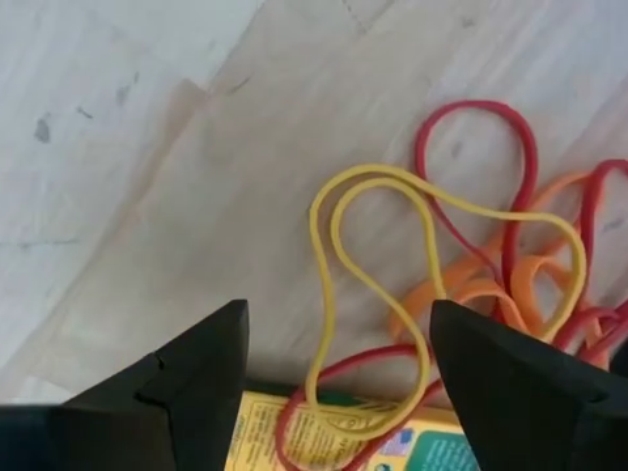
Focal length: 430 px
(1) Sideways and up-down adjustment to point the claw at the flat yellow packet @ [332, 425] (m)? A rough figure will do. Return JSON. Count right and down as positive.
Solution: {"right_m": 0.00, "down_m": 0.04}
